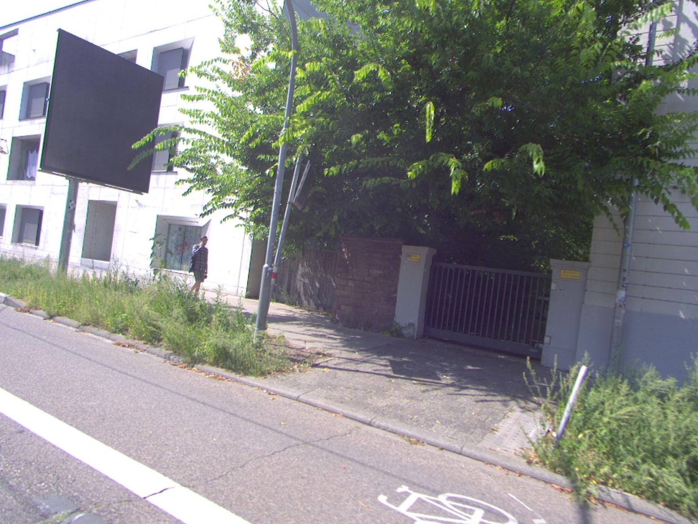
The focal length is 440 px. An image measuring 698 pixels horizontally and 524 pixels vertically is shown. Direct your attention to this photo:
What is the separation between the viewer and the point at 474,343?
957cm

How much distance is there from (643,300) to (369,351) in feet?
16.2

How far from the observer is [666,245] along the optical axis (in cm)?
759

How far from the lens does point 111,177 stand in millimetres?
11179

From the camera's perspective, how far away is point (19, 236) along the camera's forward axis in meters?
25.2

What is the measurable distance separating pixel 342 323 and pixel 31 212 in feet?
73.7

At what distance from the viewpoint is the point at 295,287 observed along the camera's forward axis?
14752mm

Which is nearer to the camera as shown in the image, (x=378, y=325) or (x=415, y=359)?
(x=415, y=359)

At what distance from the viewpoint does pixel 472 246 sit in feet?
47.6

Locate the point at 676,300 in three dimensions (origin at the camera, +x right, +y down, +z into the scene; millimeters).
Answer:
(5615, 639, 7455)

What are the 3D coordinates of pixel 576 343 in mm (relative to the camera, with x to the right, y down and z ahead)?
(4293, 1475, 8224)

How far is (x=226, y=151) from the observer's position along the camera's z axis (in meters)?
8.61

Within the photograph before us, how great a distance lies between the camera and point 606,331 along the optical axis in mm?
7918

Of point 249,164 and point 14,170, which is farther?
point 14,170

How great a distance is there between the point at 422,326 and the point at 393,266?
1.49m

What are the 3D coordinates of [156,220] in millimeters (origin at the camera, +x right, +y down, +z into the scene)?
(-7785, -1593, 18074)

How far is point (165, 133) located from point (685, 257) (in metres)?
9.47

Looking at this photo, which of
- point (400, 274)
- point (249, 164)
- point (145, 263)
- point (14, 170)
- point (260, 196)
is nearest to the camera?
point (249, 164)

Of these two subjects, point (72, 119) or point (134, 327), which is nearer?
point (134, 327)

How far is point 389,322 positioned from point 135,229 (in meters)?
13.4

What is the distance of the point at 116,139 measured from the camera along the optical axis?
1123 cm

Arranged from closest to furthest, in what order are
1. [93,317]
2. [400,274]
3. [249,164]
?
[93,317] → [249,164] → [400,274]

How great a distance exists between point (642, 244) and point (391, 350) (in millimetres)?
4870
